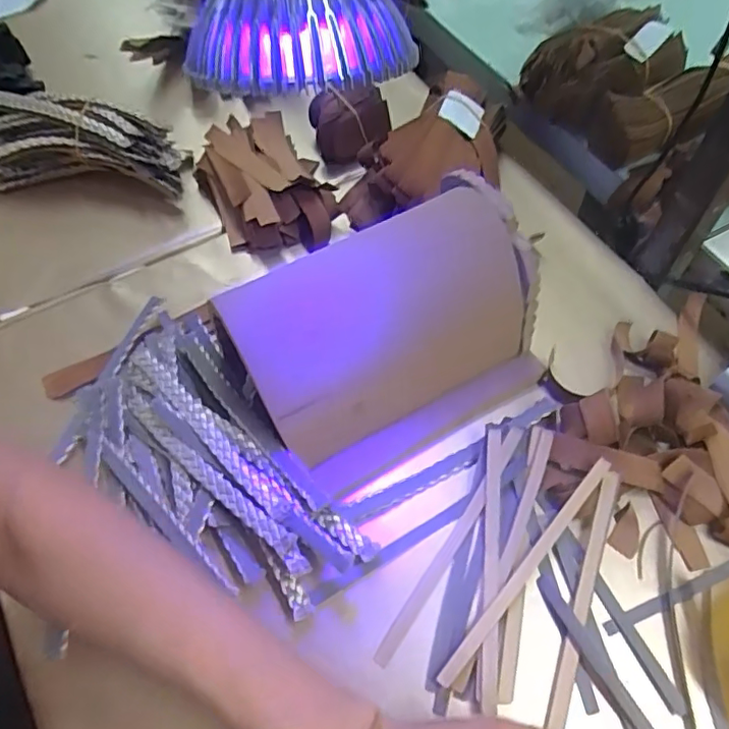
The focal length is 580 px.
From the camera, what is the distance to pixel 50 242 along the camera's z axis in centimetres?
54.1

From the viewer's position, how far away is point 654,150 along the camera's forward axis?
478 mm

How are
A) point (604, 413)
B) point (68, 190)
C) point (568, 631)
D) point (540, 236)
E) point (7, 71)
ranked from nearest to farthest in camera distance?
point (568, 631) → point (604, 413) → point (540, 236) → point (68, 190) → point (7, 71)

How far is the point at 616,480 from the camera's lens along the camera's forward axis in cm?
37.0

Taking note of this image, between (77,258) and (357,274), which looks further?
(77,258)

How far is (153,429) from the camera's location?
40.3 centimetres

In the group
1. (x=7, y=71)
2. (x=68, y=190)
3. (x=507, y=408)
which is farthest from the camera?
(x=7, y=71)

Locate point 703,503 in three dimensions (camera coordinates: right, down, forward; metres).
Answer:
(0.223, 0.092, 0.370)

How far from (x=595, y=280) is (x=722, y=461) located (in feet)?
0.587

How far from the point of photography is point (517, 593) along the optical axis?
34.8 centimetres

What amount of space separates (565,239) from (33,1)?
2.317 feet

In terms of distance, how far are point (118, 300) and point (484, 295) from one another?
0.298m

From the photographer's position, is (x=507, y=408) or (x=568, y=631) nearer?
(x=568, y=631)

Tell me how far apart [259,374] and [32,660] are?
21.4 centimetres

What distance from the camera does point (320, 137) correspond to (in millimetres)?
554

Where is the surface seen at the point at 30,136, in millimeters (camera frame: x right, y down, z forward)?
(-302, -205, 555)

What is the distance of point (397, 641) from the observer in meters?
0.346

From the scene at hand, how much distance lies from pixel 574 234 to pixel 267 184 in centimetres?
26.2

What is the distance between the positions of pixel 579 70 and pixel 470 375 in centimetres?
29.5

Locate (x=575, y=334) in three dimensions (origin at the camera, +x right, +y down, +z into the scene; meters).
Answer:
(0.179, -0.025, 0.484)

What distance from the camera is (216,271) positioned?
19.85 inches

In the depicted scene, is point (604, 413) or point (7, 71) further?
point (7, 71)

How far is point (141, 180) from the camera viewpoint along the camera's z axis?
540 mm
